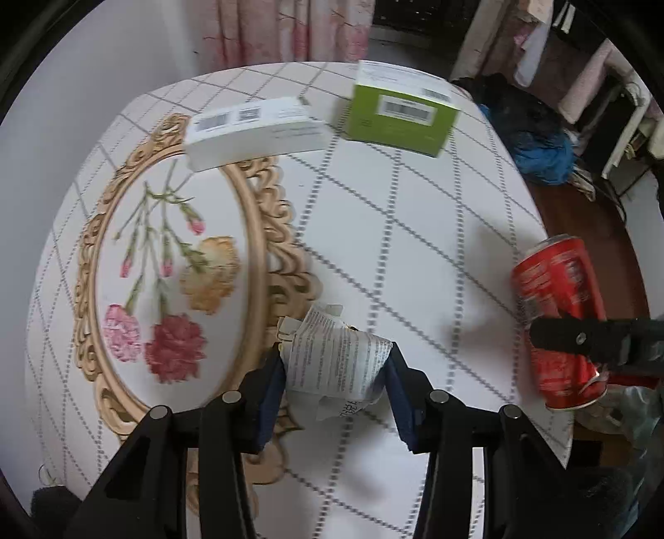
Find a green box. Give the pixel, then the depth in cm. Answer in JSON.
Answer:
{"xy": [398, 112], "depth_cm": 16.1}

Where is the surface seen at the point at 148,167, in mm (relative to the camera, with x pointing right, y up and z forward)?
(-181, 112, 180)

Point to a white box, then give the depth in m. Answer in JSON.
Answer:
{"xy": [253, 131], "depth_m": 0.158}

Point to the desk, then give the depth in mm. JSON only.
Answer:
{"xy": [415, 206], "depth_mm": 177}

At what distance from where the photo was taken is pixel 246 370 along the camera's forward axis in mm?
132

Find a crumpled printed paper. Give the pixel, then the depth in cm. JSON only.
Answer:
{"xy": [338, 362], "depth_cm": 10.4}

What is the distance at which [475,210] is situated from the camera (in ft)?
0.596

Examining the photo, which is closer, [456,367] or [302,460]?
[302,460]

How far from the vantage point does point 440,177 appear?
19.0 centimetres

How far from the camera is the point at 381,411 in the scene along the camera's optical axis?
0.129 m

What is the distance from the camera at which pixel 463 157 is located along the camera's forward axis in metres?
0.204

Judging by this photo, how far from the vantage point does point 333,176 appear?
0.594 feet

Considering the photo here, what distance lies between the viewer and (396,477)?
0.375ft

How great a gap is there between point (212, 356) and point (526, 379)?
21.2 centimetres

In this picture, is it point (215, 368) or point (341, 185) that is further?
point (341, 185)

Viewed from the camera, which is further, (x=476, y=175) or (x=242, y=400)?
(x=476, y=175)

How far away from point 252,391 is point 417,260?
128mm

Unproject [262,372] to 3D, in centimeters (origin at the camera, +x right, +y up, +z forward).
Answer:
(-2.7, -3.4, 8.9)

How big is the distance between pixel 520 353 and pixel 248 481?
0.198 meters

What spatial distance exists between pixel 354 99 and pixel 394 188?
3.04 inches

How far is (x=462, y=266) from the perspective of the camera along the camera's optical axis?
162mm
